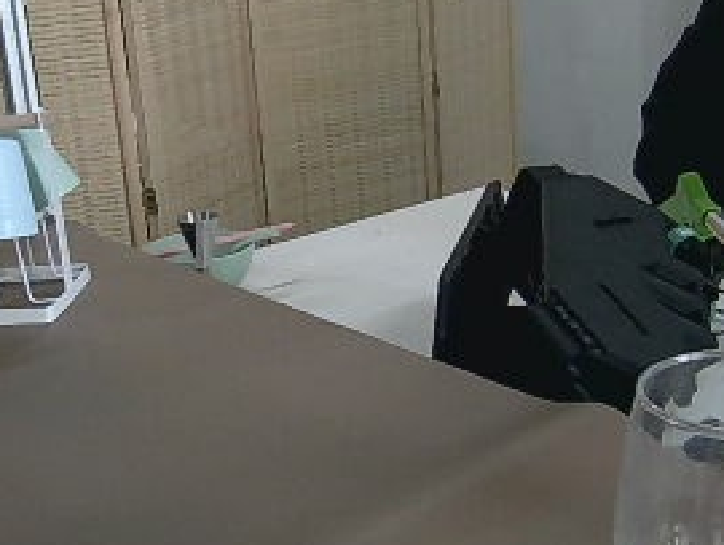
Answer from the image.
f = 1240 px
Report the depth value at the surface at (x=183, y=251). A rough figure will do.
55 in.
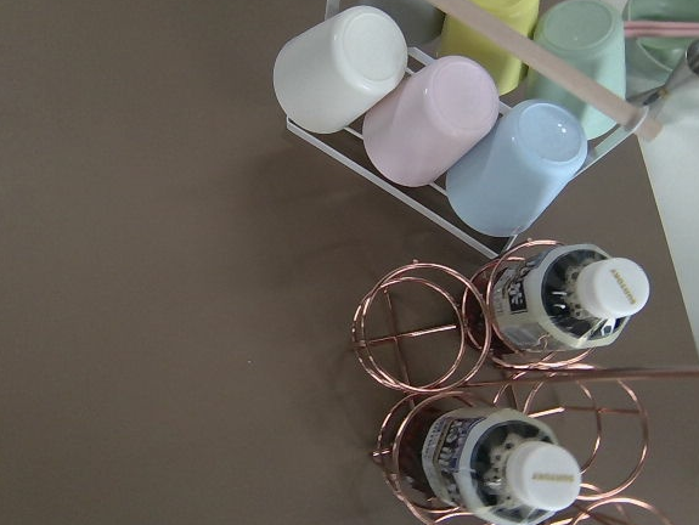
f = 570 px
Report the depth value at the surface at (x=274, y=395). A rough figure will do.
18 in.
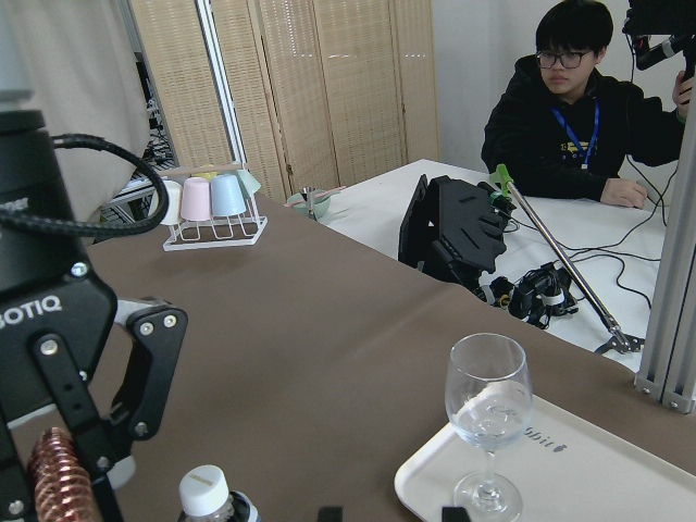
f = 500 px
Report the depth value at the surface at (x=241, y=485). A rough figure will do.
23 in.
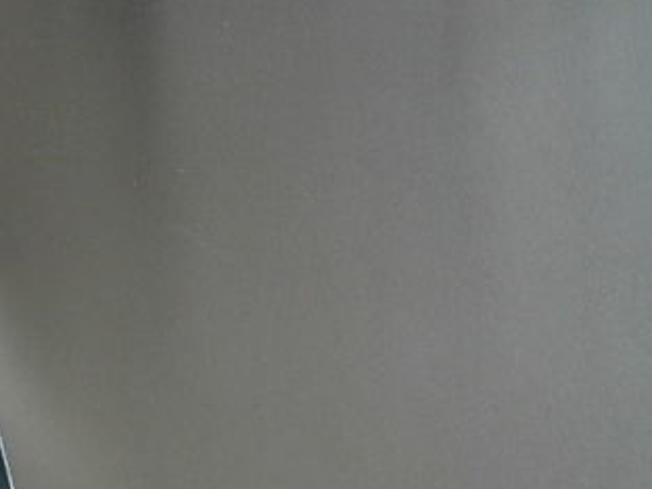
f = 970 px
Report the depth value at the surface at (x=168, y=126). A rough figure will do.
13 in.
